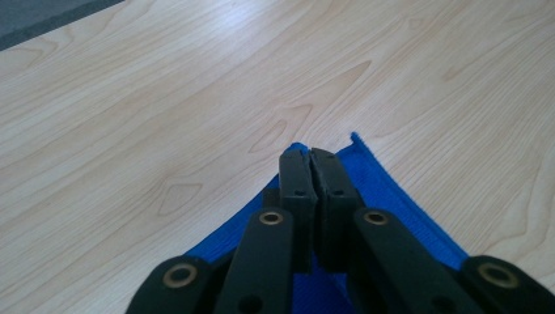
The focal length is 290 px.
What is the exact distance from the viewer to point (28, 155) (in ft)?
0.594

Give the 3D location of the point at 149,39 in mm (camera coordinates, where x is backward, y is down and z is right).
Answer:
(-233, -97, -106)

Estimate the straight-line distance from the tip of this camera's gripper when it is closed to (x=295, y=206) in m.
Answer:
0.033

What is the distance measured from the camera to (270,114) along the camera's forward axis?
0.683ft

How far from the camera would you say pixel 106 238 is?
0.162 metres

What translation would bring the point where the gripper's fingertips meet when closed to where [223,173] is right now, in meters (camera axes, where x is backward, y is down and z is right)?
(-0.072, 0.003, -0.045)

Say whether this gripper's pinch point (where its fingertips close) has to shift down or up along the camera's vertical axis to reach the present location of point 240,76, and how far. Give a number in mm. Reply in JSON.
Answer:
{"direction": "up", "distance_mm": 70}

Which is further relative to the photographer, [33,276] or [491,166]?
[491,166]

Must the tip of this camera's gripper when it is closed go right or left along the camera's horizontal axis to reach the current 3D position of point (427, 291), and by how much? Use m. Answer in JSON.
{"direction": "right", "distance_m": 0.017}

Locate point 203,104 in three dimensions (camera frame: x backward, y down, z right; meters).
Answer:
(-0.208, -0.039, -0.055)

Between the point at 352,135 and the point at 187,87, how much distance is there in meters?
0.127

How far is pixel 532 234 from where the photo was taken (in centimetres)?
18.2

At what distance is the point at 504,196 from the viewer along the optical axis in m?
0.192

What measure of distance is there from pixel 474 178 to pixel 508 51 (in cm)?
14.7

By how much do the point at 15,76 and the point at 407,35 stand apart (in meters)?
0.320

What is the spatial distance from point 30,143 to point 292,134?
174 mm

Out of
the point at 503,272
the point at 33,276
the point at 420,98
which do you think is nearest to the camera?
the point at 503,272

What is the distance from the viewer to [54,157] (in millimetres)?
182

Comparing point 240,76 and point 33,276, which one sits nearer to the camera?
point 33,276

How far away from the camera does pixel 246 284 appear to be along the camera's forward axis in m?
0.052

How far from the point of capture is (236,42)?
23.8cm

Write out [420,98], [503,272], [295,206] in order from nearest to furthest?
[503,272]
[295,206]
[420,98]

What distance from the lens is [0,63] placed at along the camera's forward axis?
21.1 cm

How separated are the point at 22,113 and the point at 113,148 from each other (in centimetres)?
7.1

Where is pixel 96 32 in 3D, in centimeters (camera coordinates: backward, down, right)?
(-23.2, -10.3, -15.0)

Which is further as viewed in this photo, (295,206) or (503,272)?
(295,206)

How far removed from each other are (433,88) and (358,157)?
10.2cm
